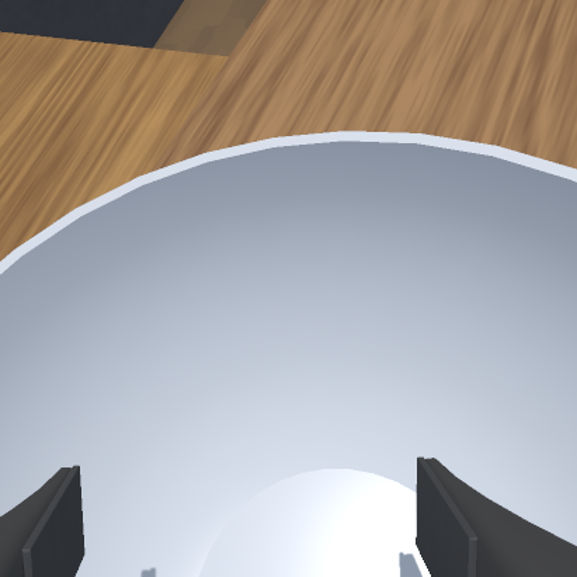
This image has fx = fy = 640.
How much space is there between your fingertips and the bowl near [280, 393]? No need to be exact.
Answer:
Estimated at 6 cm.
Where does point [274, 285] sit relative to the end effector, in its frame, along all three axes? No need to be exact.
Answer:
1 cm right, 3 cm up and 6 cm forward, gripper frame.
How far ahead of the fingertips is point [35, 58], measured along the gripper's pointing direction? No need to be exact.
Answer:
21 cm.
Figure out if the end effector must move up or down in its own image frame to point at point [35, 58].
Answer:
The answer is up.
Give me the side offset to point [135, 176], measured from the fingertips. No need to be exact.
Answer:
4 cm left, roughly.
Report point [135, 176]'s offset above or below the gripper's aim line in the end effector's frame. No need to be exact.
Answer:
6 cm up in the wrist view.
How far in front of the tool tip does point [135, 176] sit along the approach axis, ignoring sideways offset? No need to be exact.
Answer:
15 cm along the approach axis.
